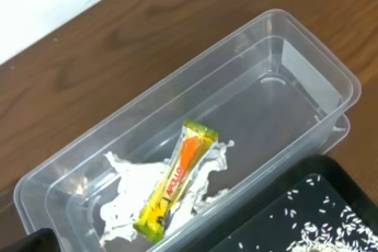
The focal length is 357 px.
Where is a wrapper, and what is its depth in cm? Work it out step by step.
Pixel: (175, 182)
Endpoints: (148, 238), (203, 125)
Size in pixels = sqrt((203 - 148)**2 + (238 - 125)**2) = 126 px
Physical size ~ 13.5 cm
Depth = focal length * physical size / size in pixels = 357 * 13.5 / 126 = 38.2 cm
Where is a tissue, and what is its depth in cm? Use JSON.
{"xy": [121, 215], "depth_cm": 39.6}
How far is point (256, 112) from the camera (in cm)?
43.4
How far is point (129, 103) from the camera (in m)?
0.347
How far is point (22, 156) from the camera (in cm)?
45.5
